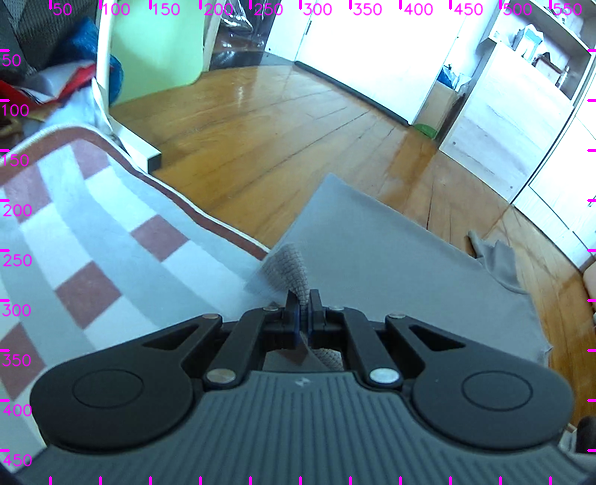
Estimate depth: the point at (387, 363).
6.5 cm
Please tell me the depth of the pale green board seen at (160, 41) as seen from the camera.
56.3 cm
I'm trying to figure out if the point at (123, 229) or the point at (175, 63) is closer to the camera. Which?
the point at (123, 229)
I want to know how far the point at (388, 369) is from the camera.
6.3 cm
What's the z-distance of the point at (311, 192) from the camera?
53.2 cm
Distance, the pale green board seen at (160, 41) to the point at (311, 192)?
62.1 cm
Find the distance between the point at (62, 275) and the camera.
25.1 cm
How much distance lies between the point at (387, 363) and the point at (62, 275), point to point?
37.1 cm
